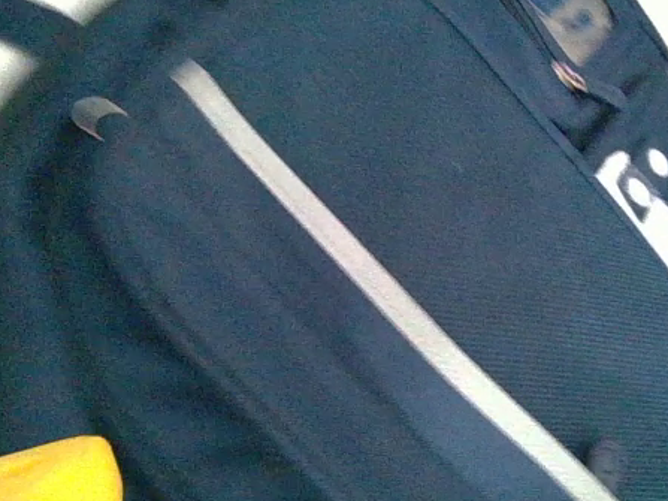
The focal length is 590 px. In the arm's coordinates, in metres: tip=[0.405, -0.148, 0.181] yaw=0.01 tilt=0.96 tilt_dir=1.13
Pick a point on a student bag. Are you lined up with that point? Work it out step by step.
Student bag: pixel (419, 263)
Going straight down, the gripper lands at: (237, 473)
Gap right in the picture: about 0.047 m
Gap up in the picture: about 0.065 m
Picture right, in the arm's axes = (cos(yaw), sin(yaw)) = (cos(0.01), sin(0.01)) = (1.000, 0.010)
Picture up, in the arm's axes = (-sin(yaw), cos(yaw)) = (-0.010, 1.000)
Move = gap right * picture right + gap up * picture up = 0.047 * (1.000, 0.010) + 0.065 * (-0.010, 1.000) = (0.046, 0.065) m
Target = tip + move = (0.405, -0.148) + (0.046, 0.065) = (0.451, -0.083) m
Distance to move = sqrt(0.046^2 + 0.065^2) = 0.080 m
Lined up (within 0.02 m)? 0.080 >= 0.02, so no
